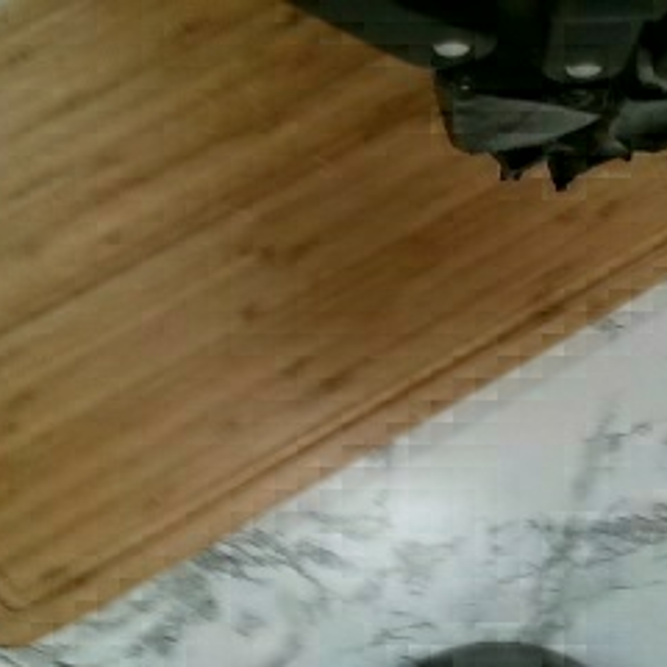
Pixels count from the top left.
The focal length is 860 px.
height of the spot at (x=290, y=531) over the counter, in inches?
0 inches
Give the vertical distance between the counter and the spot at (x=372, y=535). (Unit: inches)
0 inches
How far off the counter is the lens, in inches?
17 inches
